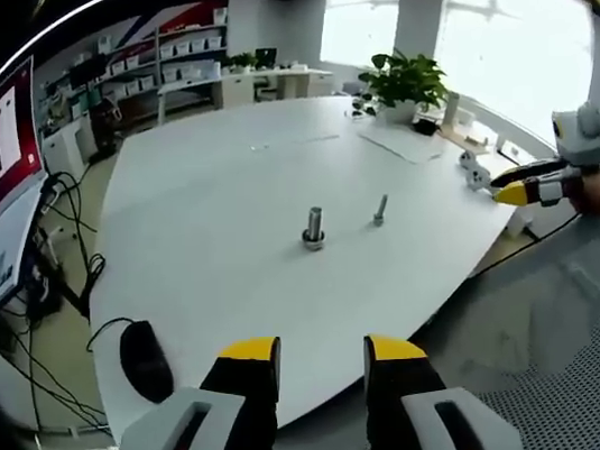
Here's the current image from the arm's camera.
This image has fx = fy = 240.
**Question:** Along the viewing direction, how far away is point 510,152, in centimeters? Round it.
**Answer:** Approx. 98 cm.

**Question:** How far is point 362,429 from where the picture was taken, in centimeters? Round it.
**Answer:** Approx. 18 cm.

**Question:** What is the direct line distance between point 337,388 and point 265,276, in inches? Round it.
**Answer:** Approx. 7 in.

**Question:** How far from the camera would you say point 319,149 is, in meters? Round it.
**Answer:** Approx. 0.66 m.

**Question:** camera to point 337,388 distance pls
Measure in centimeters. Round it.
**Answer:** Approx. 21 cm.

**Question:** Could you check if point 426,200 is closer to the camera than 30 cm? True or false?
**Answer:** False.

